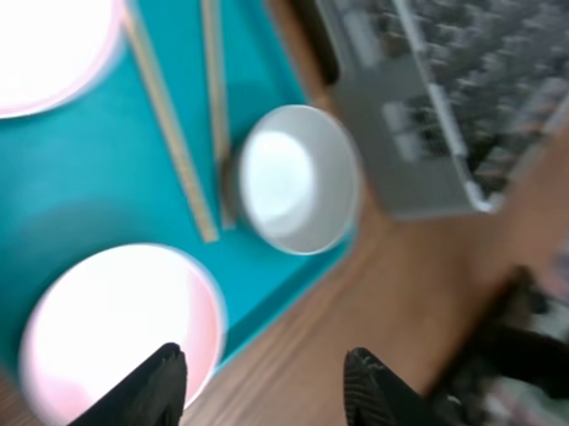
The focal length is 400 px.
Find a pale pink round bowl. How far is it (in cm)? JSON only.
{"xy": [133, 301], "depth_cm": 28.9}
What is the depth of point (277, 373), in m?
0.366
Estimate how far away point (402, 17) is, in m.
0.305
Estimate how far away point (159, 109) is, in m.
0.297
